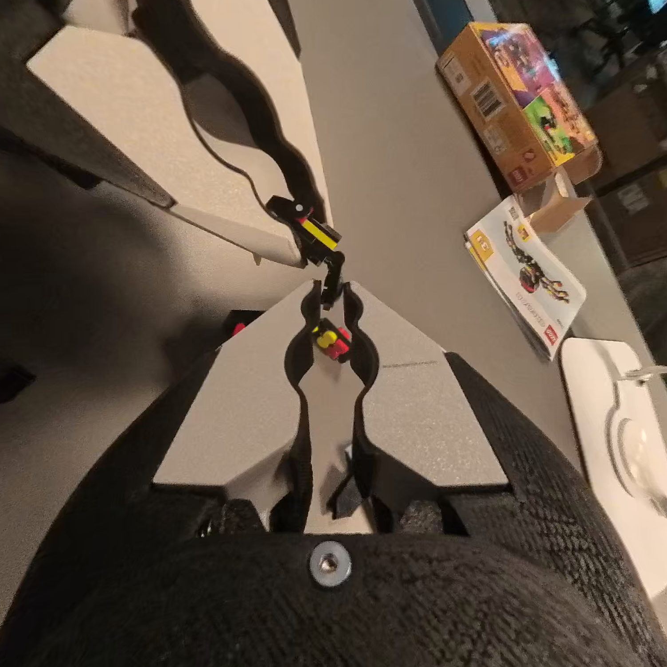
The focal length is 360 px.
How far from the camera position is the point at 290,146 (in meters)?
0.123

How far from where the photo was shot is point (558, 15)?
2.868 meters

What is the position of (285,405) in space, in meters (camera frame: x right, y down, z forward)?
(-0.011, 0.016, 0.081)

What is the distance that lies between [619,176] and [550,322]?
8.535 ft

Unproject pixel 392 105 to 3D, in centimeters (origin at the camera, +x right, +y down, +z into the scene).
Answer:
(5.1, -20.0, 30.1)

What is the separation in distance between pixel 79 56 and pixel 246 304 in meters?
0.127

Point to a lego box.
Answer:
(520, 107)

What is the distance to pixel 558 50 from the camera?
2.660 m

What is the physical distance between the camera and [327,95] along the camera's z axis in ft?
0.867

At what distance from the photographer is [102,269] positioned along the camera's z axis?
16.4cm

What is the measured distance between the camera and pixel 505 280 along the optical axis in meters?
0.320

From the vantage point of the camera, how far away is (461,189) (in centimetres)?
32.5

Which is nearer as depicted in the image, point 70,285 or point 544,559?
point 544,559

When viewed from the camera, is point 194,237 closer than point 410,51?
Yes

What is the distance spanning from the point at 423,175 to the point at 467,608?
0.313 meters

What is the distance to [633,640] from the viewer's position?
48 mm

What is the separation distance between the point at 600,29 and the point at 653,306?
2.600 m

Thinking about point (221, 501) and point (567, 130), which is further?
point (567, 130)

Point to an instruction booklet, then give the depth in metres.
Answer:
[525,282], 0.333 metres
